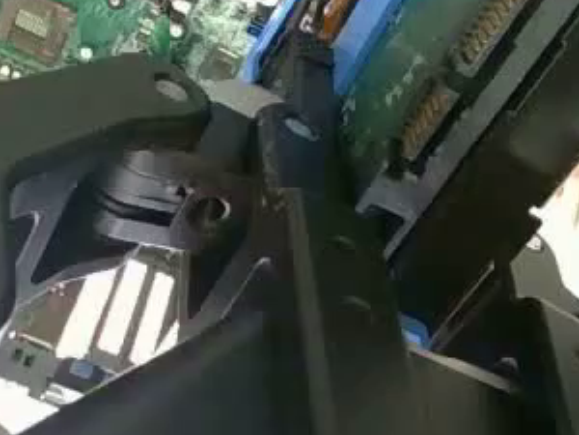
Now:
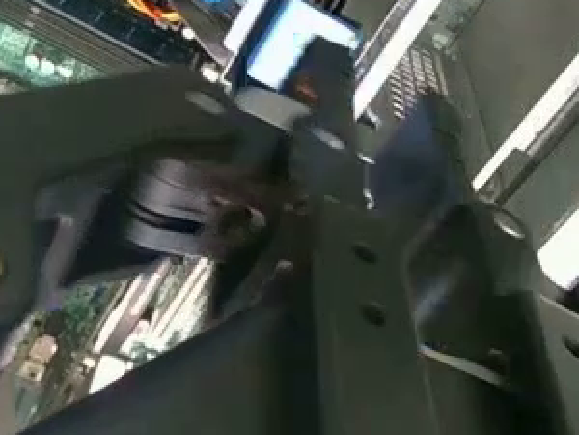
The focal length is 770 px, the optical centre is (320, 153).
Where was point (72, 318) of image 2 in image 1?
hidden
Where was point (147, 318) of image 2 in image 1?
hidden
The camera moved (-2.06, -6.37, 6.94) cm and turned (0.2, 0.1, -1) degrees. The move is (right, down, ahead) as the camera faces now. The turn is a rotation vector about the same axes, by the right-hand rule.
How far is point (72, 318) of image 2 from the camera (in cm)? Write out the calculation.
Same point in image 1: hidden, so can't triangulate
Depth by eye ~ 44.9 cm
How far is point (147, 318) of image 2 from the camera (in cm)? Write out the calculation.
Same point in image 1: hidden, so can't triangulate
Depth by eye ~ 44.6 cm
